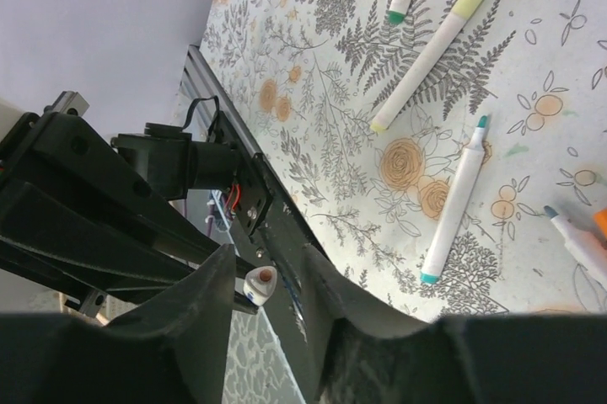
| fingertips → the orange cap seen at (x=602, y=216) | 15.9 centimeters |
